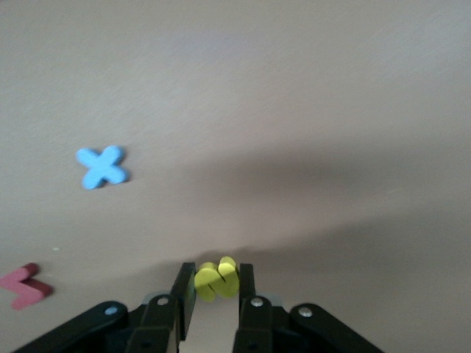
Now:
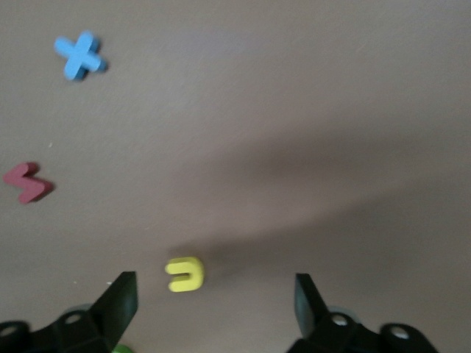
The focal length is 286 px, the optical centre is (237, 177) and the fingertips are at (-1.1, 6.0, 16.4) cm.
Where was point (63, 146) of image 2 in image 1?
[70, 249]
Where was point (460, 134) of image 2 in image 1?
out of view
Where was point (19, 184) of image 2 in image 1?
[15, 289]
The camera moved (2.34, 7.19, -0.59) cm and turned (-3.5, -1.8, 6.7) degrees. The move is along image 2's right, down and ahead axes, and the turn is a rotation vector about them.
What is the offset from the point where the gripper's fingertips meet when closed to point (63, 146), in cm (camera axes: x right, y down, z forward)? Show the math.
In image 1: (70, 249)
Lens distortion: small
With the camera's turn undone = (70, 249) rotated by (3.5, 1.8, -6.7) degrees = (92, 247)
Parallax in y = 247 - 146 = 101 px
Pixels from centre = 247 - 177 = 70 px
Depth = (focal length * move down - pixels from centre * move ahead) / parallax = (286 * 7.19 - 70 * (-0.59)) / 101 = (2056.34 - (-41.3)) / 101 = 2097.64 / 101 = 20.8 cm
Right of the camera: about -12.8 cm
Down from the camera: about -2.3 cm
Offset = (right, down, depth) - fingertips = (-12.8, -2.3, 20.8) - (-1.1, 6.0, 16.4) = (-11.7, -8.3, 4.4) cm
Is that point where the fingertips would close? no
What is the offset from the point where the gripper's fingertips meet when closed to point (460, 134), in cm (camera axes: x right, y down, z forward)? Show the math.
In image 1: out of view, so can't triangulate
Depth by eye: about 18.9 cm
Right of the camera: about 14.9 cm
Down from the camera: about -2.9 cm
Offset = (right, down, depth) - fingertips = (14.9, -2.9, 18.9) - (-1.1, 6.0, 16.4) = (16.0, -8.9, 2.5) cm
Is that point where the fingertips would close? no
